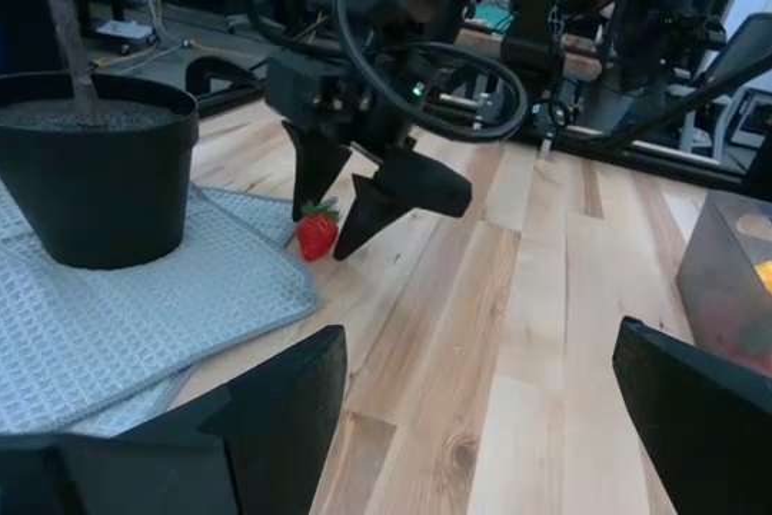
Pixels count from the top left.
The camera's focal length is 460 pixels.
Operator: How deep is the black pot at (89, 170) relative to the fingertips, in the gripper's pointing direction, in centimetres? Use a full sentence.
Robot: The forward distance from the fingertips along the tool axis to the black pot at (89, 170) is 16.4 centimetres.
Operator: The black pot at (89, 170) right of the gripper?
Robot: Nope
